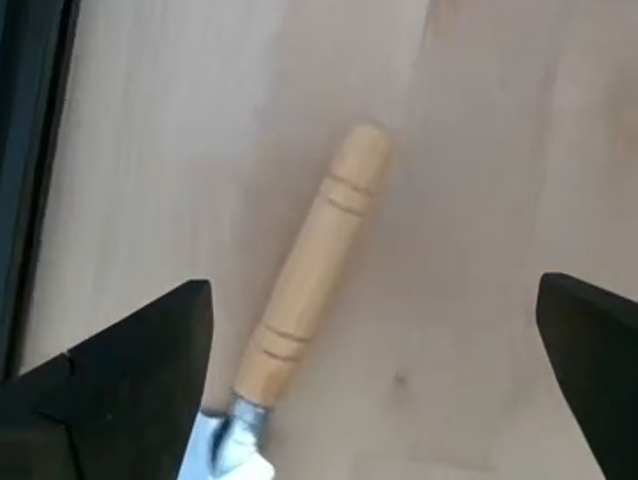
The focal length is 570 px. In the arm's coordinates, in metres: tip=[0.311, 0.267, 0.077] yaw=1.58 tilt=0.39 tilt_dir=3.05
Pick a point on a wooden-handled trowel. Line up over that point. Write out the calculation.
Wooden-handled trowel: at (302, 288)
Going straight down, the gripper lands at: (344, 270)
Gap right in the image ≈ -0.012 m
Gap up in the image ≈ -0.005 m
Image right, in the arm's axes = (cos(yaw), sin(yaw)) = (cos(1.58), sin(1.58)) = (-0.009, 1.000)
Image up, in the arm's axes = (-sin(yaw), cos(yaw)) = (-1.000, -0.009)
Move = gap right · image right + gap up · image up = -0.012 · (-0.009, 1.000) + (-0.005) · (-1.000, -0.009) = (0.005, -0.012) m
New position = tip + move = (0.311, 0.267) + (0.005, -0.012) = (0.316, 0.255) m
Length of the move = √(0.005² + (-0.012)²) = 0.013 m
Already lined up (within 0.02 m)? 0.013 < 0.02, so yes
